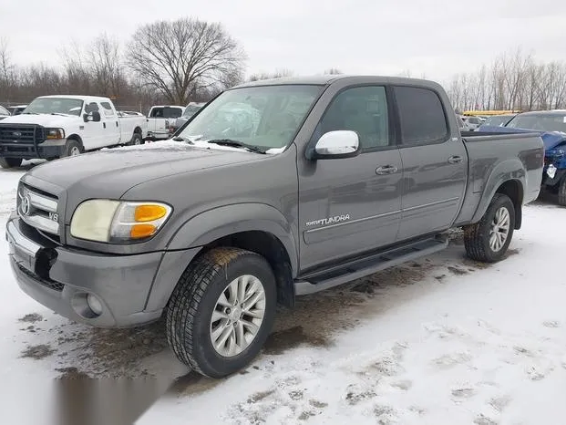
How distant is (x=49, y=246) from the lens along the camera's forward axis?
2.83m

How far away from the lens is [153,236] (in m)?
2.63

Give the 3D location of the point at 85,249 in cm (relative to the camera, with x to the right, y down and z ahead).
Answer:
(-106, 20, 268)

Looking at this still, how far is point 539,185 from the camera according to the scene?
5.91m

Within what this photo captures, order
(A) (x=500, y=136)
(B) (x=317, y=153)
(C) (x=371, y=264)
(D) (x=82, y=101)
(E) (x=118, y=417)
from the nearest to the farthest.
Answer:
(E) (x=118, y=417) < (B) (x=317, y=153) < (C) (x=371, y=264) < (A) (x=500, y=136) < (D) (x=82, y=101)

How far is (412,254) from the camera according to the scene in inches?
166

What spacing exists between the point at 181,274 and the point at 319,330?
135cm

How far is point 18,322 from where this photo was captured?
3751mm

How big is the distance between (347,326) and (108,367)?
1.73 m

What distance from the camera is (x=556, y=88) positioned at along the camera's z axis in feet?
151

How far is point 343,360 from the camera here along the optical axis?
3267 millimetres

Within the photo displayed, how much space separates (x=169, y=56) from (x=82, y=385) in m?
62.6

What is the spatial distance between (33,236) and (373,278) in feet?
10.1

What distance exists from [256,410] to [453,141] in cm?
307

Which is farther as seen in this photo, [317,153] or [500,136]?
[500,136]

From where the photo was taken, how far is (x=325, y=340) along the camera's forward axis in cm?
356

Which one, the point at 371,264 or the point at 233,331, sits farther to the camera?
the point at 371,264

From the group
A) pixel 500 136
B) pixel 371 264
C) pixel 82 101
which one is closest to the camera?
pixel 371 264

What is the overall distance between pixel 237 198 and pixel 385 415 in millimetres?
1457

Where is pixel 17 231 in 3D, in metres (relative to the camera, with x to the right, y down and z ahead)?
(-1.69, 0.12, 3.16)

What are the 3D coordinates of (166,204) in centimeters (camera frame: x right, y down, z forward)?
(-62, -4, 267)

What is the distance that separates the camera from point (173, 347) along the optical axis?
2899mm
